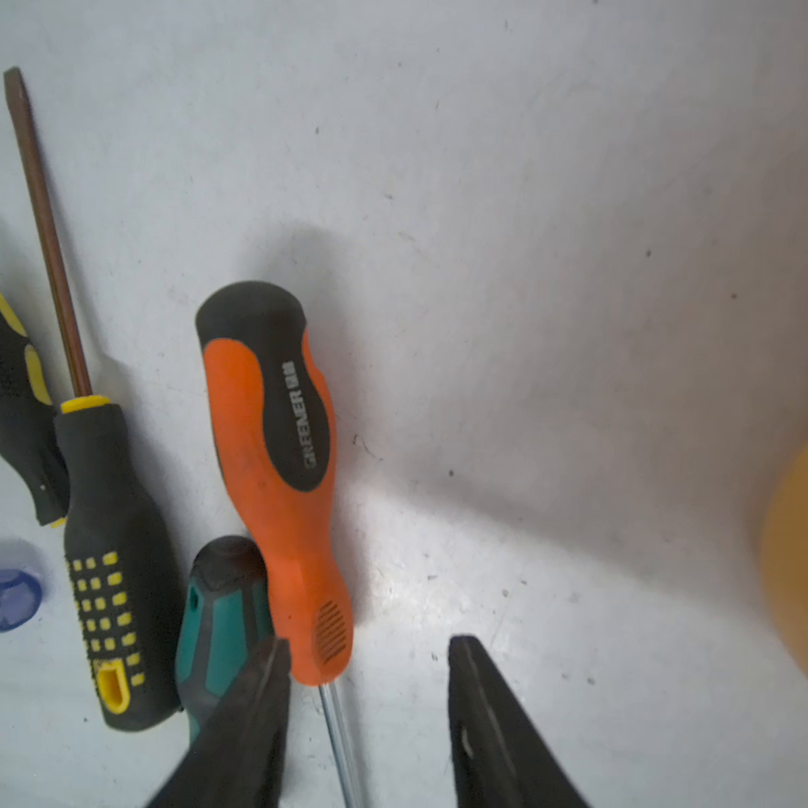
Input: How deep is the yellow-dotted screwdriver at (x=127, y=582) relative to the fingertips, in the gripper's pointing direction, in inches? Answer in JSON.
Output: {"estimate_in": 1.2}
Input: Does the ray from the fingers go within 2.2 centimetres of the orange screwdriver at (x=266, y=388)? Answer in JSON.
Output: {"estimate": false}
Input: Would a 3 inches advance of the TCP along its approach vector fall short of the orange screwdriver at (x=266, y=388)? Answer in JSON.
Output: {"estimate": false}
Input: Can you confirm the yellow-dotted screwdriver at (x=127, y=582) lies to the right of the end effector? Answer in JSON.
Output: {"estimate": false}
